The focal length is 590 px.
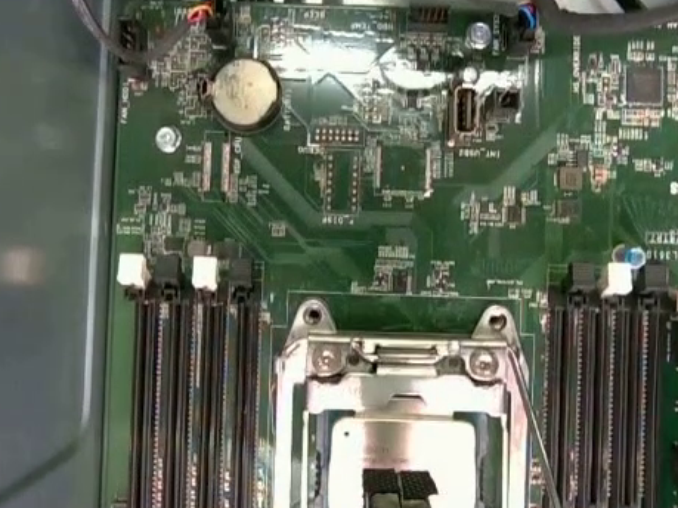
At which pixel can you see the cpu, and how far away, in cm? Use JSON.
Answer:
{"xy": [401, 442], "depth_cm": 16.9}

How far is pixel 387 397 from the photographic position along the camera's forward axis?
17.1 centimetres

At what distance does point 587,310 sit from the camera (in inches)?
6.77

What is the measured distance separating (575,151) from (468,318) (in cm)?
6.1

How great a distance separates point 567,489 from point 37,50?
0.19m

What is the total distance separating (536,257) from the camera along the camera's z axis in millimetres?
177

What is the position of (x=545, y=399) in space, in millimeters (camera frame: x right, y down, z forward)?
(62, 44, 174)

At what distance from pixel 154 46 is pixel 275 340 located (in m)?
0.09

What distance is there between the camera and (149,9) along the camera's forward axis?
18.2 cm

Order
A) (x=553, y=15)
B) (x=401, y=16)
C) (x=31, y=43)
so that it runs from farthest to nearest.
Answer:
(x=401, y=16), (x=553, y=15), (x=31, y=43)

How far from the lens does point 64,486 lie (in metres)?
0.16

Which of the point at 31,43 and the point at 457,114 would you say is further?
the point at 457,114

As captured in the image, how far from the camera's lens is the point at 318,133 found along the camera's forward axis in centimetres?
18.0

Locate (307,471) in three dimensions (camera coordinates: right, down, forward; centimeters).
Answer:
(-0.9, 6.5, 17.5)

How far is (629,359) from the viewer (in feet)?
0.56

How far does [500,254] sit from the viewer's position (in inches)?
6.99

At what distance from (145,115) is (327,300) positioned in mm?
80

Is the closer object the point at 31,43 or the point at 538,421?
the point at 31,43
